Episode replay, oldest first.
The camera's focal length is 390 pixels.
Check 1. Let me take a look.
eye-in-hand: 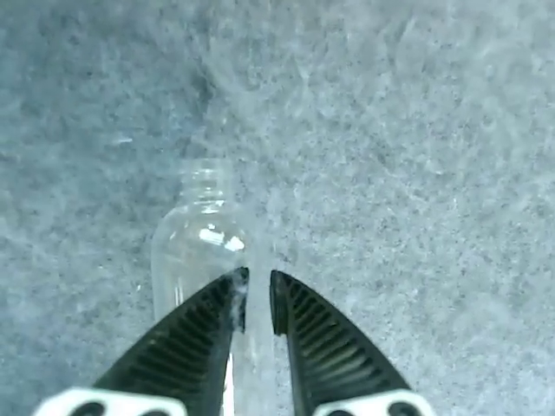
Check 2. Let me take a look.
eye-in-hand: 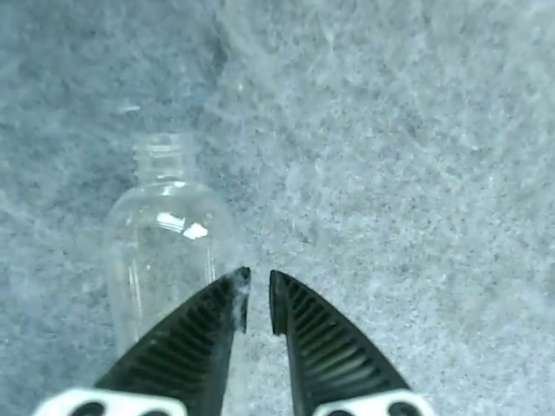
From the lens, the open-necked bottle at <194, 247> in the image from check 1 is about 6.1 inches away.
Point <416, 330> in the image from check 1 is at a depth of 7.1 inches.
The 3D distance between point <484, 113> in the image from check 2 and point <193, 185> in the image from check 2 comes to 4.6 inches.
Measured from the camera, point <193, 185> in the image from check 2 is 5.6 inches away.
